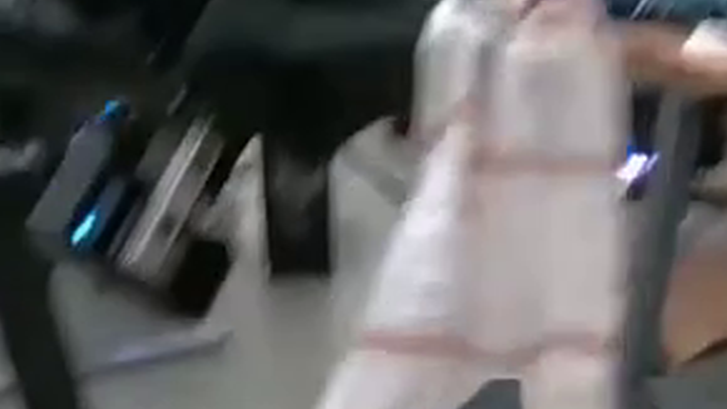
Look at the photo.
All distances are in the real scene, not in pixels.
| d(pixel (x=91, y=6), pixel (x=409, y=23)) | 10 centimetres |
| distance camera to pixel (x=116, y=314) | 270 centimetres |
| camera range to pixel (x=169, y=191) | 24 centimetres |
